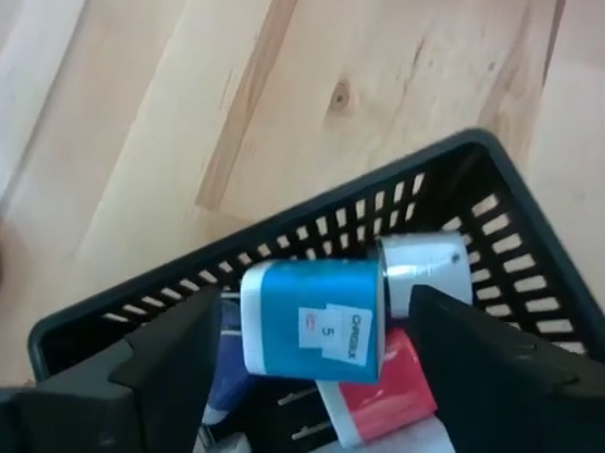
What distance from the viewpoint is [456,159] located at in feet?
0.419

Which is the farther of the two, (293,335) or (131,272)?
(131,272)

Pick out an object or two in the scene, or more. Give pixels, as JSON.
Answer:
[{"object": "black tray", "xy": [506, 215]}]

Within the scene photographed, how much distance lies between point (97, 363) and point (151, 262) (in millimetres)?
118

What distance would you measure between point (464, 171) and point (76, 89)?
7.13 inches

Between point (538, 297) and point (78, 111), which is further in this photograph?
point (78, 111)

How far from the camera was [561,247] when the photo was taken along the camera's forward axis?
0.116 meters

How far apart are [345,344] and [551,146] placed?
13.1 centimetres

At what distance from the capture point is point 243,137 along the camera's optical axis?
0.604ft

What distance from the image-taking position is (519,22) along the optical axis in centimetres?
18.7

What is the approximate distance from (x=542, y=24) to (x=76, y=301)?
24.0 cm

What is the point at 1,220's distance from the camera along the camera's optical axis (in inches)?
7.20

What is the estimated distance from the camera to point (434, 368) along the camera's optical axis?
0.093m

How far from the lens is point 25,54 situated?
20.0 centimetres

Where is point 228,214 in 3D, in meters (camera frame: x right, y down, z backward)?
(-0.032, -0.005, -0.177)

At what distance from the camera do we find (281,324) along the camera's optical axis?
0.109m

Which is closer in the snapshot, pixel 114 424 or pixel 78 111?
pixel 114 424

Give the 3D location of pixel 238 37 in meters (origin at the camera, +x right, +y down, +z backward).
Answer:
(-0.031, -0.091, -0.195)
